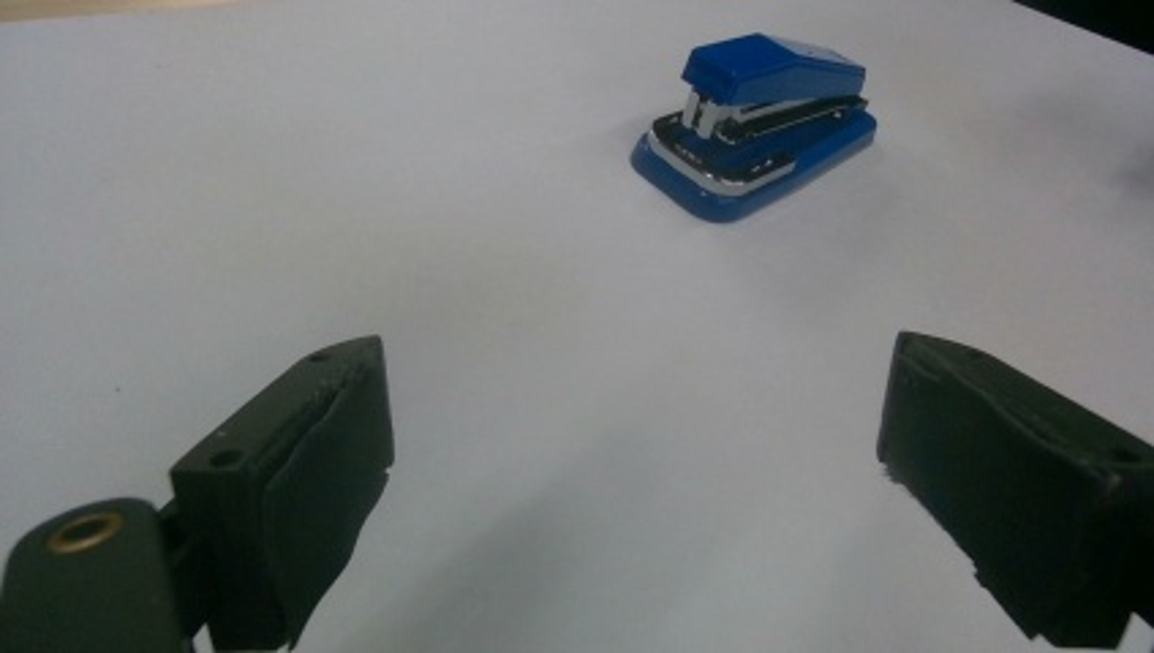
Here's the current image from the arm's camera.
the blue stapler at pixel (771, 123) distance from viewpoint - 25.1 centimeters
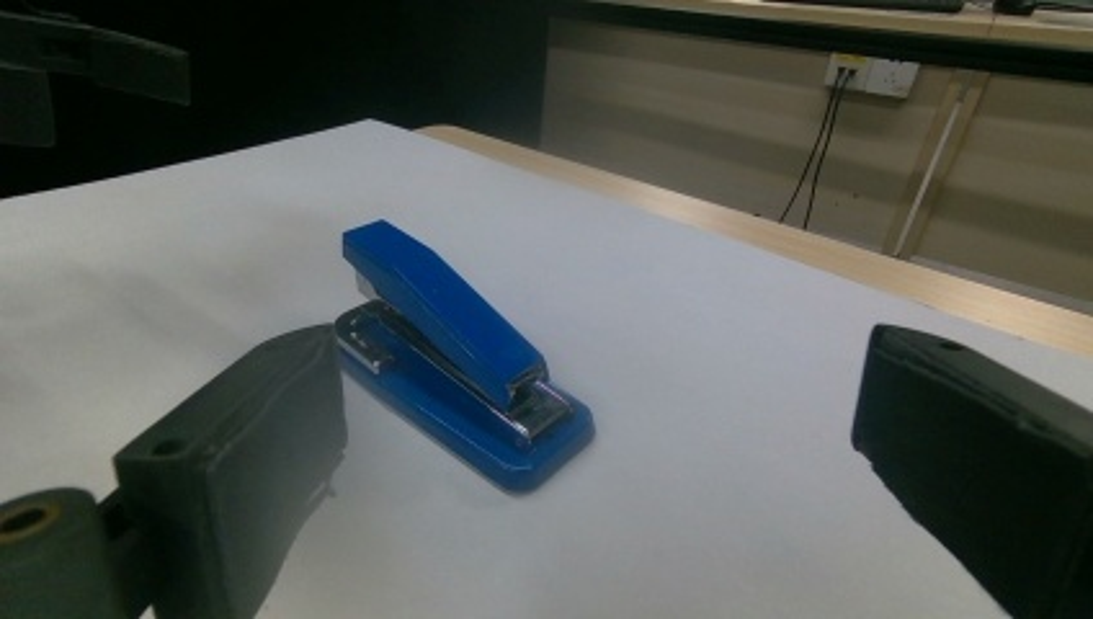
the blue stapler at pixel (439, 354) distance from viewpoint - 23.9 centimeters
